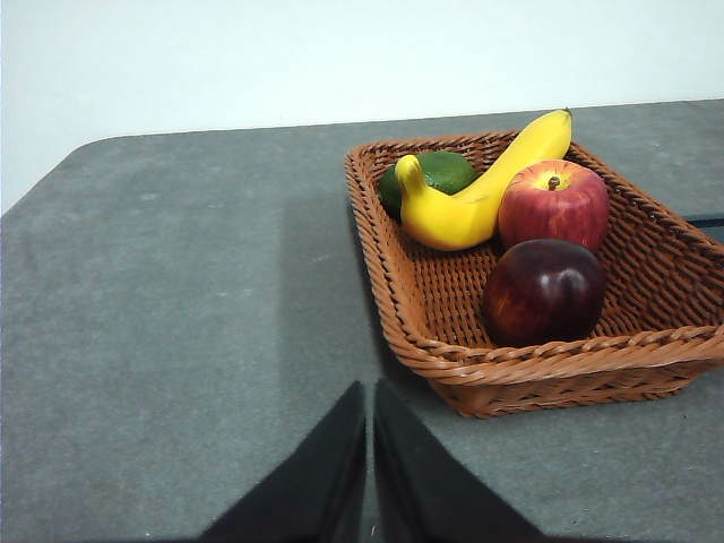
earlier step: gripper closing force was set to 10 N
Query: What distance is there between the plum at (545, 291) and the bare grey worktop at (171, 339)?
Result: 22.9 centimeters
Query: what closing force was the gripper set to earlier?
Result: 10 N
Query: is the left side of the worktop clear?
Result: yes, it's clear
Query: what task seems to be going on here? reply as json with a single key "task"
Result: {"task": "moving fruit into or out of a basket"}
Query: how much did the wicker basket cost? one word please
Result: unknown
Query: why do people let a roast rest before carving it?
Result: resting lets the juices settle back into the meat so it stays moist.
